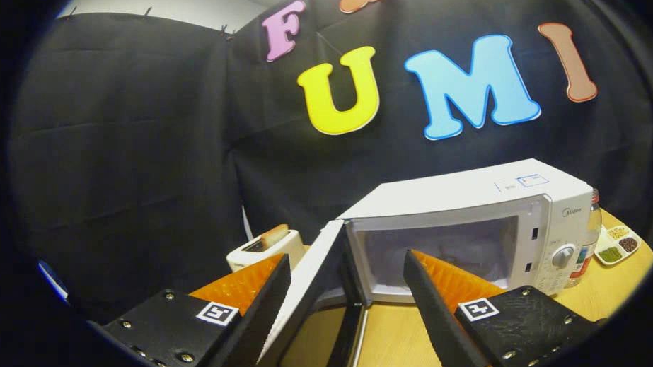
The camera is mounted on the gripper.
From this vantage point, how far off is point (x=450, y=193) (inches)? About 13.2 inches
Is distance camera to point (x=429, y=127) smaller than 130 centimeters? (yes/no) Yes
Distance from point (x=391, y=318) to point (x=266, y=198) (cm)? About 76.3 centimeters
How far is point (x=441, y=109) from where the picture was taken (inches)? About 21.9 inches
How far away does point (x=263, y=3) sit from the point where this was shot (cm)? About 169.4 centimeters
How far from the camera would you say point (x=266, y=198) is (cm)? About 98.1 centimeters
